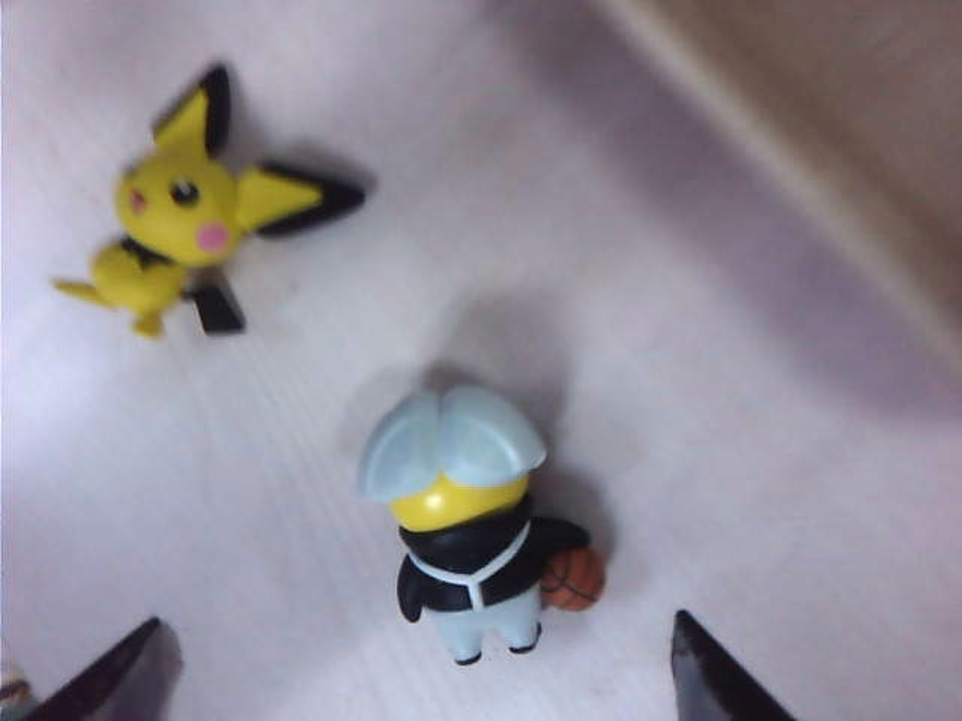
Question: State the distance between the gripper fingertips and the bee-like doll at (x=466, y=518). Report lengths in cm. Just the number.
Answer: 4.7

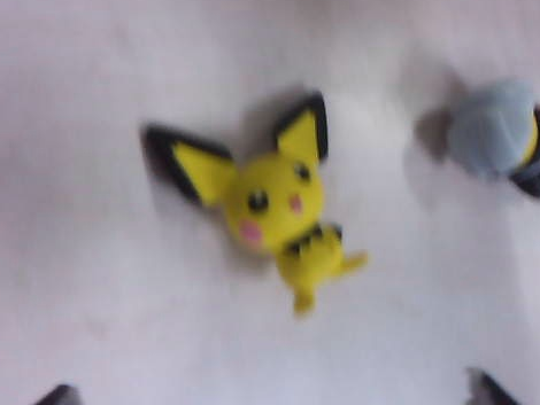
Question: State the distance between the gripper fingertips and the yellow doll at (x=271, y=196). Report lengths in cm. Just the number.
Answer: 7.4

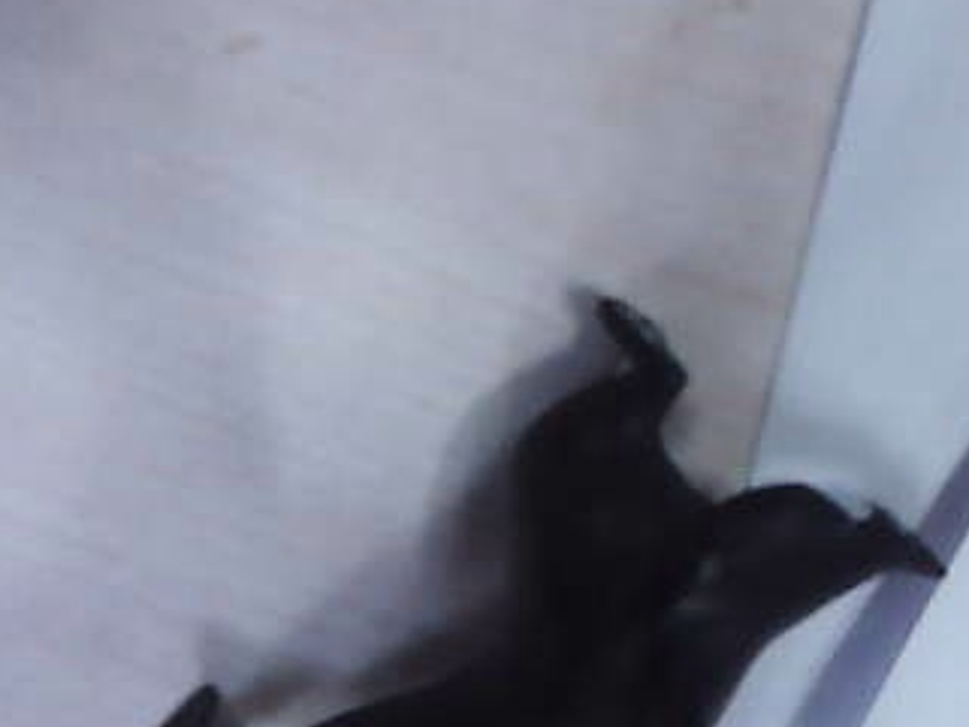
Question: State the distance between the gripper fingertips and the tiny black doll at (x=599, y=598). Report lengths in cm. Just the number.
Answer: 1.7

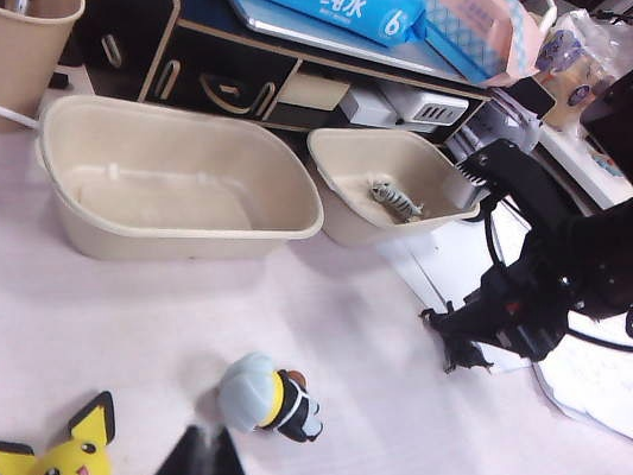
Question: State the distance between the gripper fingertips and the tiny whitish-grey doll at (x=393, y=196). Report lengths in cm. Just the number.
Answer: 43.5

